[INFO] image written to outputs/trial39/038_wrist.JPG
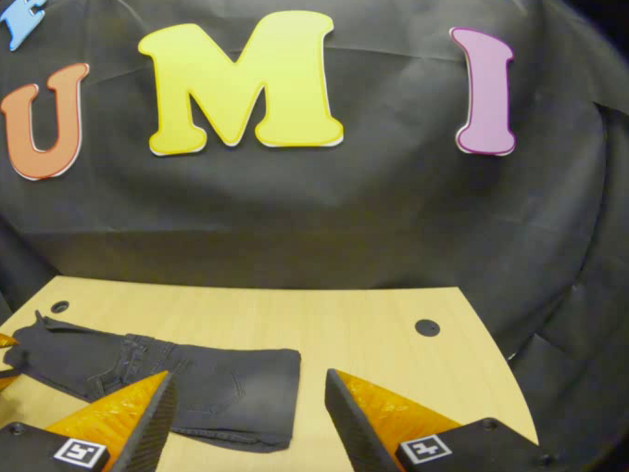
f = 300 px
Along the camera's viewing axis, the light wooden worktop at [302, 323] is 56.4 centimeters out.
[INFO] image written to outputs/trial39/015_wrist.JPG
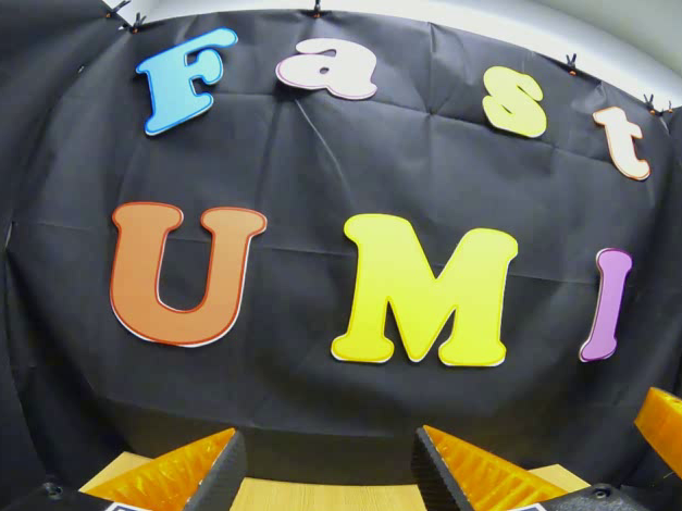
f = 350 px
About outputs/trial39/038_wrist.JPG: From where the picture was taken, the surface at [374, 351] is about 49.3 centimeters away.
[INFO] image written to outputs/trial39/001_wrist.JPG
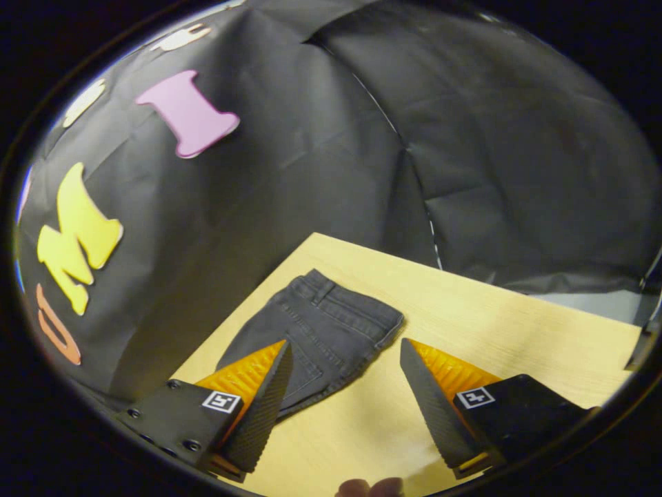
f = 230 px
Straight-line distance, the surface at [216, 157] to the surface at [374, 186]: 42.7 centimeters.
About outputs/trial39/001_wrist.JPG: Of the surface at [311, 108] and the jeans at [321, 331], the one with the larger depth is the surface at [311, 108].
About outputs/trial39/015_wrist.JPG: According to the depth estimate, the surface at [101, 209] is 59.8 centimeters from the camera.
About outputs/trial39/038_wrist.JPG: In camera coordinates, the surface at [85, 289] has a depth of 60.0 centimeters.
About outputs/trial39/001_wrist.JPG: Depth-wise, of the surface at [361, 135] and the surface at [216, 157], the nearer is the surface at [216, 157].
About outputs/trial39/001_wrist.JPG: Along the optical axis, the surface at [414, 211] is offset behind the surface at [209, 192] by 27.9 centimeters.
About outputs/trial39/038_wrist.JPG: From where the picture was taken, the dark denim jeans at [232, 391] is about 36.6 centimeters away.
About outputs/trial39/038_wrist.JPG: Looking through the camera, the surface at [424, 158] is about 49.9 centimeters away.
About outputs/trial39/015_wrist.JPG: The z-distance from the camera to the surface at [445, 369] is 59.4 centimeters.
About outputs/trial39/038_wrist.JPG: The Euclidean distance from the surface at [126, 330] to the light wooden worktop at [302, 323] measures 36.8 centimeters.
